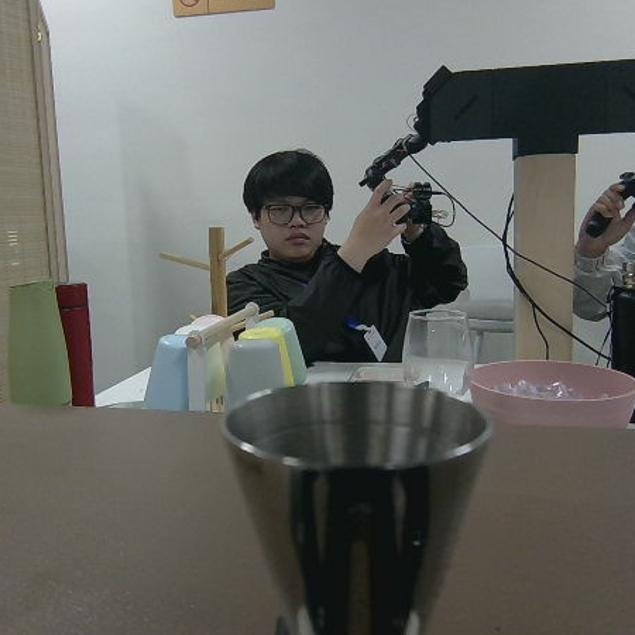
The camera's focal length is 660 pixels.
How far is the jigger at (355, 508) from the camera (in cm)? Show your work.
Real size ≈ 4.6 cm
Endpoints: (249, 508), (464, 508)
Apparent size = 464 - 249 = 215 px
Depth = focal length × real size / apparent size = 660 × 4.6 / 215 = 14.1 cm
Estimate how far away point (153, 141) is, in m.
2.596
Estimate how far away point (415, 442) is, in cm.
16.1
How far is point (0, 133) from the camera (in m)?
1.675
